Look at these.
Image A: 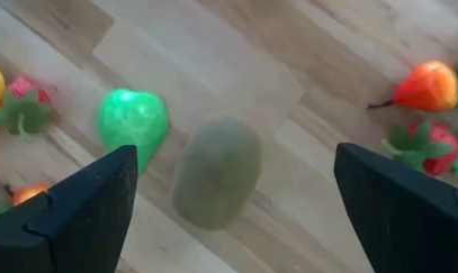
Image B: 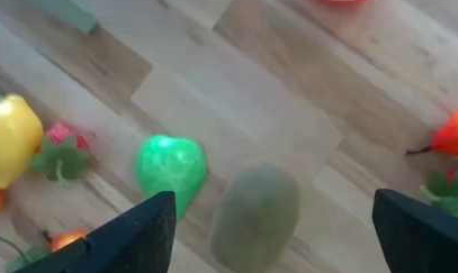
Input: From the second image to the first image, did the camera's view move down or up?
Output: down
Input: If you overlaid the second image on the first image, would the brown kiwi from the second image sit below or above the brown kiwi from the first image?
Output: below
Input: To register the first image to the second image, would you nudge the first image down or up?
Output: down
